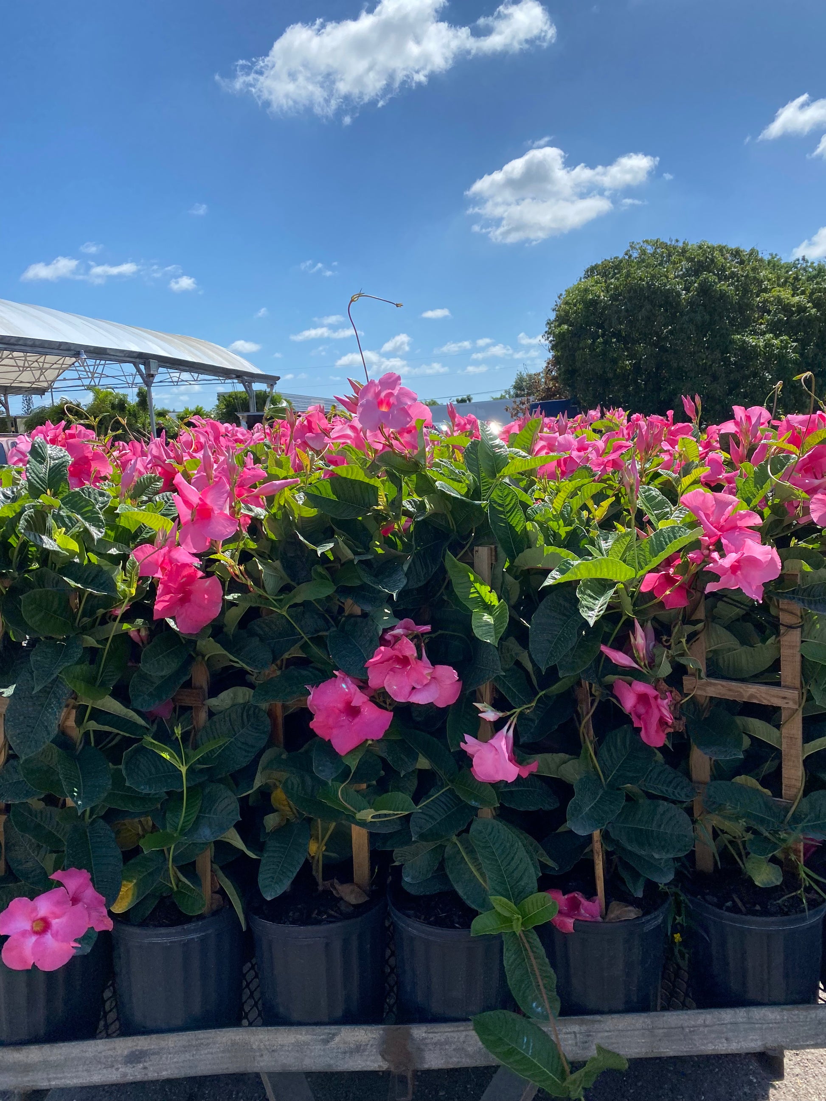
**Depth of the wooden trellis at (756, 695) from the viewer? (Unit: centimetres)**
141

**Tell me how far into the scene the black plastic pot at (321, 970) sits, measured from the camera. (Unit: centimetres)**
151

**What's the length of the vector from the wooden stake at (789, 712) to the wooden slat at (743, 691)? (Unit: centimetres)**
9

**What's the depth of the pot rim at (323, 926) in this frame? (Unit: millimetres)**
1491

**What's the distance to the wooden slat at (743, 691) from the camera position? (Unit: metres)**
1.42

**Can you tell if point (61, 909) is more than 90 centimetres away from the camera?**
Yes.

